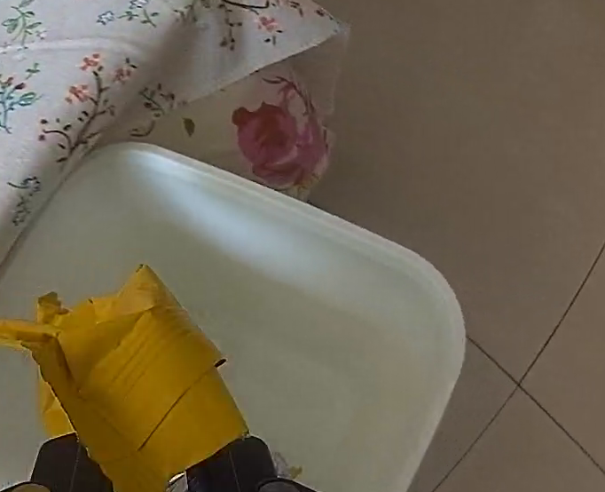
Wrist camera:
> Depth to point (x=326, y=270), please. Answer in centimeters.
28.3 cm.
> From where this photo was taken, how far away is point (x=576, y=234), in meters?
0.540 m.
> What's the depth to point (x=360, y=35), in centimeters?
63.0 cm.
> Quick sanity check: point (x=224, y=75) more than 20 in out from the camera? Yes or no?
No.
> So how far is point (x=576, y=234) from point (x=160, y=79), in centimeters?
46.8 cm.
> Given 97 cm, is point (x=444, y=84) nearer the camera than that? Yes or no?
Yes.
